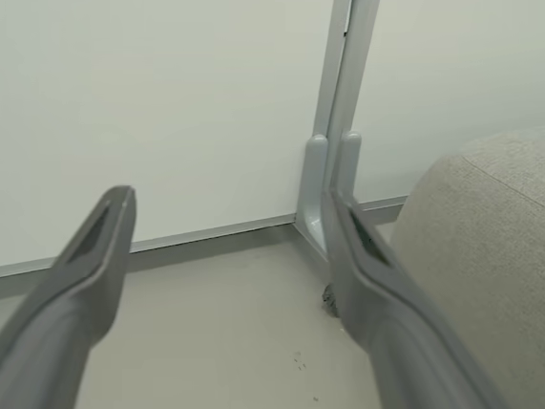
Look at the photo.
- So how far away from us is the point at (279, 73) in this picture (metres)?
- 0.749 metres or so.
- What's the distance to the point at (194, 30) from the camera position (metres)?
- Looks like 0.651 metres.
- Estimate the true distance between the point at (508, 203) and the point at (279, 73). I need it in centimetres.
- Estimated: 38.4 centimetres.
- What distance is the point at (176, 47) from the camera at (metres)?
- Maybe 0.649 metres.
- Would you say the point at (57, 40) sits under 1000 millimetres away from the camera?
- Yep.
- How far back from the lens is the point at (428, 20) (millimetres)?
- Roughly 821 millimetres from the viewpoint.
